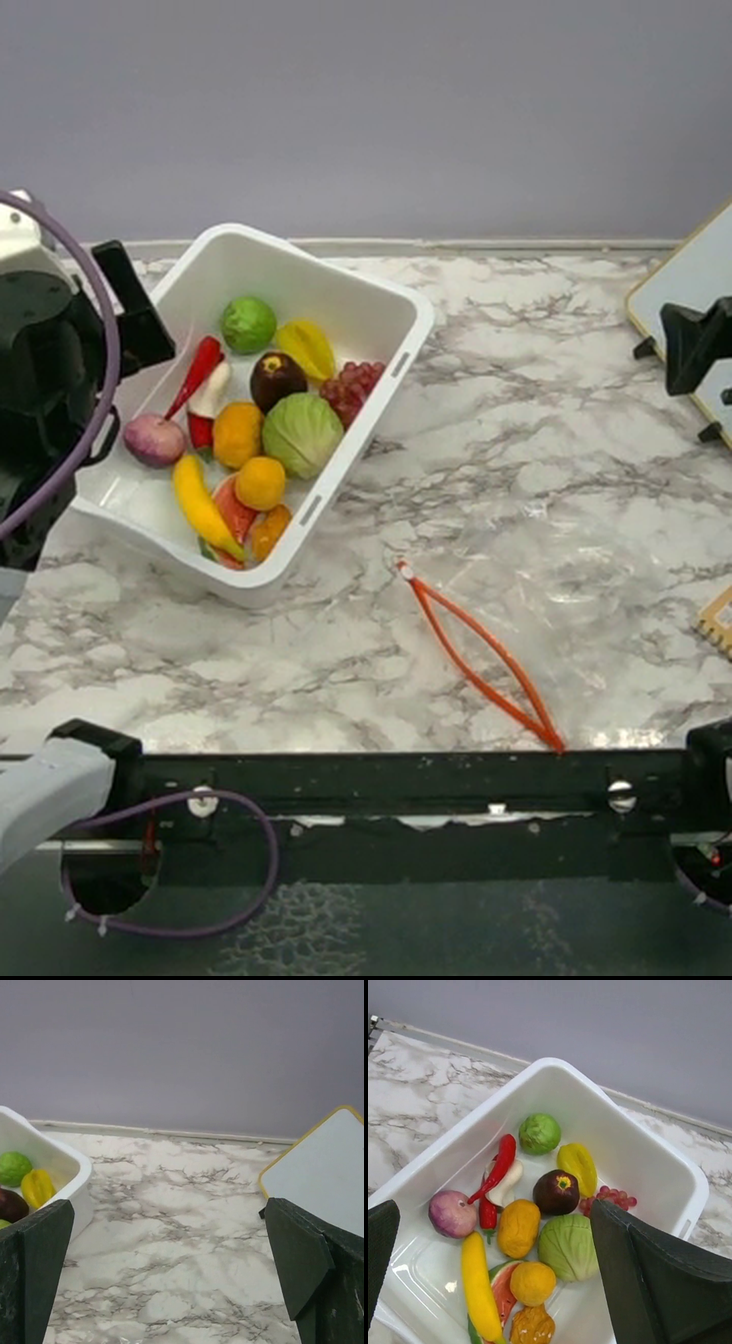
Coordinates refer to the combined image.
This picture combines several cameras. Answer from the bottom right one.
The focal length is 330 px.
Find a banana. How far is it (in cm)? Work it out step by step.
Location: (480, 1287)
Endpoints: (464, 1292), (490, 1287)
Size in the image = sqrt((490 - 464)**2 + (1292 - 1287)**2) = 26 px
Real size ~ 3.3 cm
Depth = focal length * real size / size in the image = 330 * 3.3 / 26 = 41.9 cm
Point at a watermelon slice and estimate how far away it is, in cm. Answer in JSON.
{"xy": [504, 1282], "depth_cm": 45.7}
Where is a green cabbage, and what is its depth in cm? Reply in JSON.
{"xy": [567, 1247], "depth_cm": 44.4}
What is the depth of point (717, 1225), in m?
0.62
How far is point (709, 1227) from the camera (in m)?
0.61
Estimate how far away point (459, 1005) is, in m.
0.61
